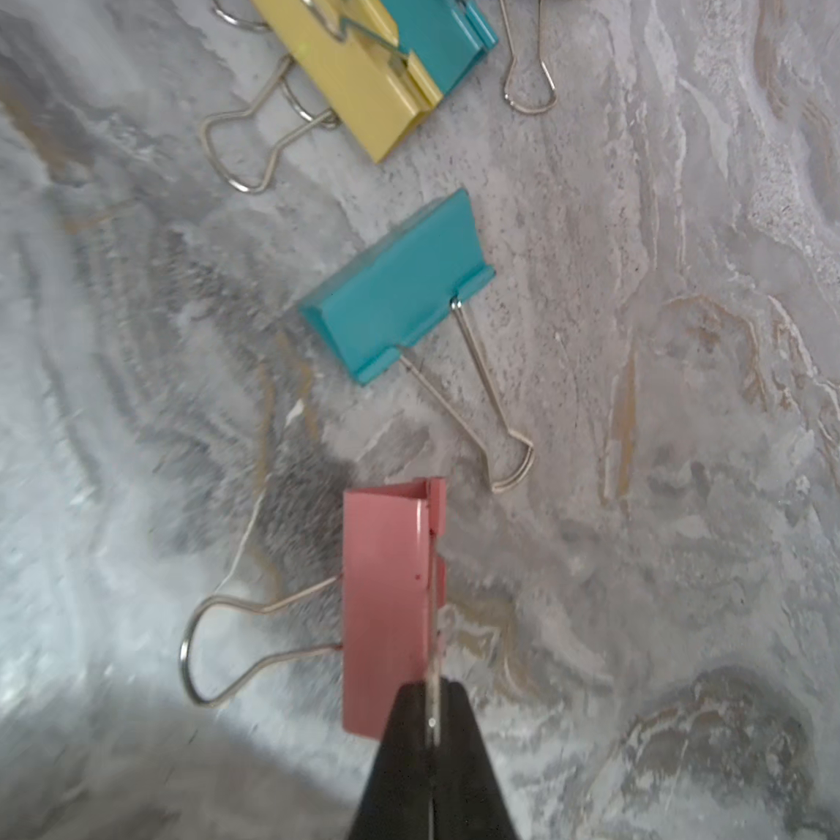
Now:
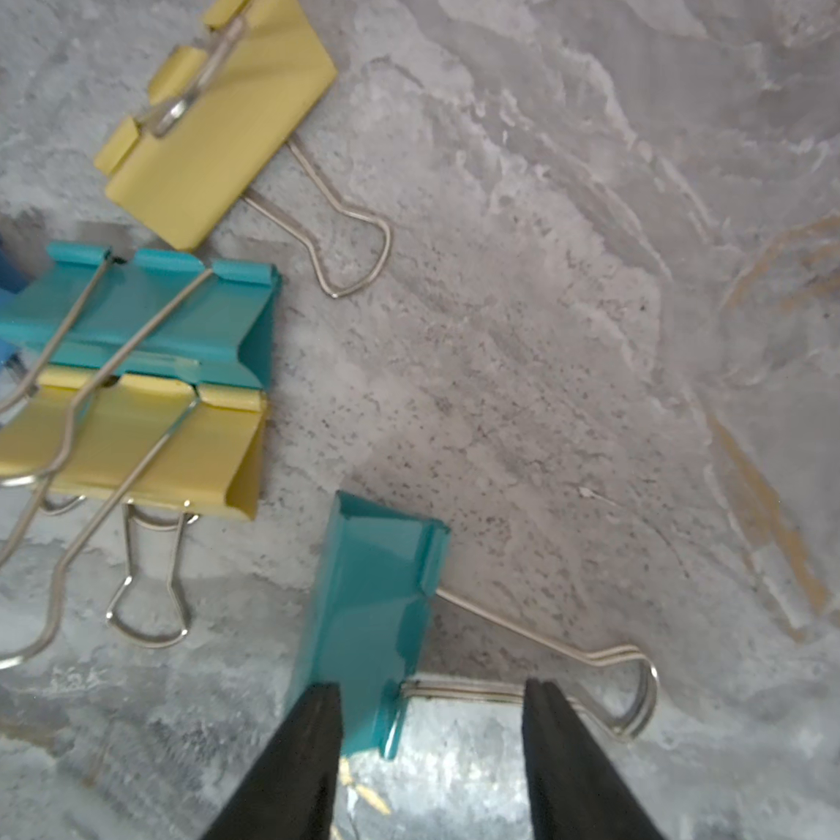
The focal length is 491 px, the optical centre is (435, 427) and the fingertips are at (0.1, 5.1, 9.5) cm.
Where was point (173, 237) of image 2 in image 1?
out of view
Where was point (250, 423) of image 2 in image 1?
[414, 110]
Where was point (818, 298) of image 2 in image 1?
[700, 338]
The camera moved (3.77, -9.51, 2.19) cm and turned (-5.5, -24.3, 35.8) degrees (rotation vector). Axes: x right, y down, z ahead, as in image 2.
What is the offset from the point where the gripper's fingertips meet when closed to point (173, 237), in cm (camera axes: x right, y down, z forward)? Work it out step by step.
In image 1: out of view, so can't triangulate
Estimated depth ≈ 10.6 cm
Right of the camera ≈ -5.6 cm
Down from the camera ≈ -3.8 cm
Offset = (right, down, depth) - fingertips = (-5.6, -3.8, 10.6) - (0.1, 5.1, 9.5) = (-5.7, -8.9, 1.1) cm
Would closing now pinch that exact spot? no
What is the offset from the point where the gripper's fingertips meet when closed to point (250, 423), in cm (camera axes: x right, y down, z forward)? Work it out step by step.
In image 1: (414, 110)
Lens distortion: small
With the camera's turn undone = (414, 110) rotated by (5.5, 24.3, -35.8) degrees = (407, 60)
Disparity in y = 60 - 423 = -363 px
Pixels from centre = 60 - 427 = -367 px
Depth = (focal length · move down - pixels from centre · move ahead) / disparity = (491 · (-9.51) - (-367) · 2.19) / (-363) = (-4669.41 - (-803.73)) / (-363) = -3865.68 / (-363) = 10.6 cm
Right of the camera = (x - centre x) · depth / focal length = (250 - 435) · 10.6 / 491 = -4.0 cm
Down from the camera = (y - centre y) · depth / focal length = (423 - 427) · 10.6 / 491 = -0.1 cm
Offset = (right, down, depth) - fingertips = (-4.0, -0.1, 10.6) - (0.1, 5.1, 9.5) = (-4.1, -5.2, 1.1) cm
Would closing now pinch that exact spot? no
